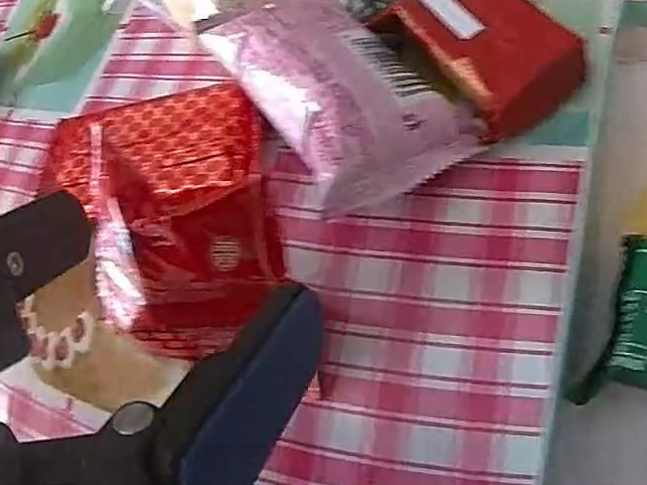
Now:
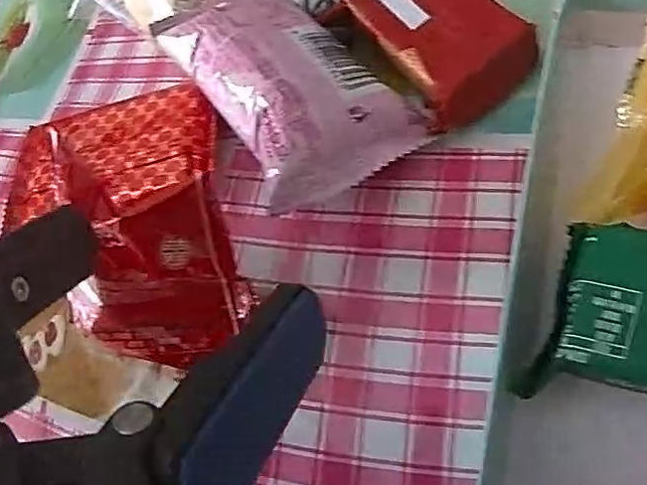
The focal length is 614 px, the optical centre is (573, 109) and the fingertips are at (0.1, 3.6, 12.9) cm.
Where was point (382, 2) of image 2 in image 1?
[432, 10]
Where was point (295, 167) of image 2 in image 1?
[349, 172]
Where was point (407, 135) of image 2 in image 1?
[459, 144]
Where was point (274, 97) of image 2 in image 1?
[328, 101]
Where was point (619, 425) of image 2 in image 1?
out of view
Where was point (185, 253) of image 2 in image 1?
[235, 255]
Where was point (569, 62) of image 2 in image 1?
[618, 77]
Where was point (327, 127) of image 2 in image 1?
[381, 133]
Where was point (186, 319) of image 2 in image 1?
[232, 321]
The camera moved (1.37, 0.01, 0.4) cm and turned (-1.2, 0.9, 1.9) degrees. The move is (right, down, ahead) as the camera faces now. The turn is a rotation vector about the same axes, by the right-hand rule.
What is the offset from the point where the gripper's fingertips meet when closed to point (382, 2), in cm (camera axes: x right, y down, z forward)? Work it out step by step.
In image 1: (432, 10)
Lens distortion: too large to triangulate
Estimated depth ≈ 21.1 cm
Right of the camera ≈ -6.9 cm
Down from the camera ≈ -3.9 cm
Offset = (right, down, depth) − fingertips = (-6.9, -3.9, 21.1) − (0.1, 3.6, 12.9) = (-7.0, -7.5, 8.2) cm
Would the fingertips close on that exact spot? no
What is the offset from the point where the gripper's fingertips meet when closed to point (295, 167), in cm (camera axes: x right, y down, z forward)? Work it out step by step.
In image 1: (349, 172)
Lens distortion: too large to triangulate
Estimated depth ≈ 16.6 cm
Right of the camera ≈ -8.1 cm
Down from the camera ≈ 1.7 cm
Offset = (right, down, depth) − fingertips = (-8.1, 1.7, 16.6) − (0.1, 3.6, 12.9) = (-8.2, -1.9, 3.7) cm
Would the fingertips close on that exact spot? no
